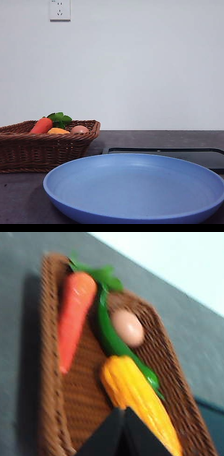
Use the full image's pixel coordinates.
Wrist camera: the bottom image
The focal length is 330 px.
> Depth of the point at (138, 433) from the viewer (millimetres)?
~98 millimetres
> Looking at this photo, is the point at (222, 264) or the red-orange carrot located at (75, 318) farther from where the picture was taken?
The point at (222, 264)
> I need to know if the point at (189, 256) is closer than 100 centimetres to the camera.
Yes
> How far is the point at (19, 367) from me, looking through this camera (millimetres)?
~343 millimetres
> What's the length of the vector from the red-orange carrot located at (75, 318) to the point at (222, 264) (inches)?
~24.3 inches
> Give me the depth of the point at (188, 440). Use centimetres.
~36.2 centimetres
